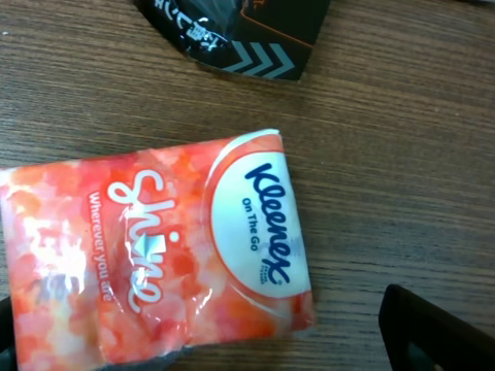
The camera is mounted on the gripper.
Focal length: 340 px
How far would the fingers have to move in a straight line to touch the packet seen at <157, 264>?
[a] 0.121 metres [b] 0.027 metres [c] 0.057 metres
b
